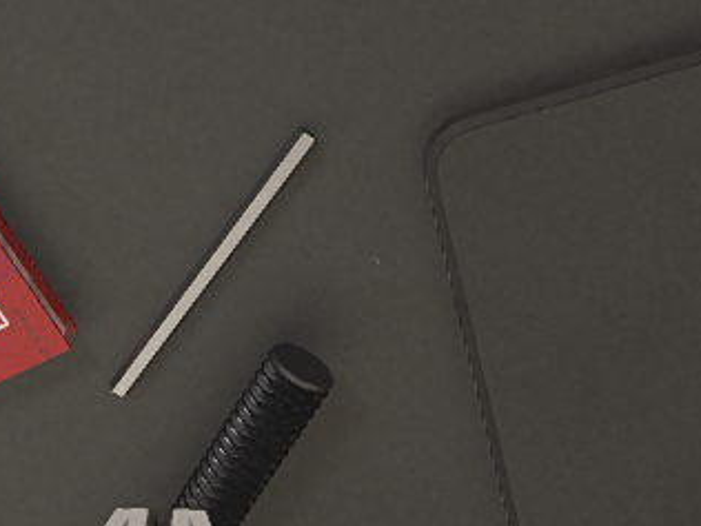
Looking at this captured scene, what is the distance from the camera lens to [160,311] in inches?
8.54

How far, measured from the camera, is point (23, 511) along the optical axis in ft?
0.78

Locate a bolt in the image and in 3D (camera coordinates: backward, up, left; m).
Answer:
(245, 453), at (-0.211, -0.041, 0.023)

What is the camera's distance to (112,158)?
20.2 centimetres

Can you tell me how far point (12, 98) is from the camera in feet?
0.64

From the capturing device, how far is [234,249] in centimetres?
20.8

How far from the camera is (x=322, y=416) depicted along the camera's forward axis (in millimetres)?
231
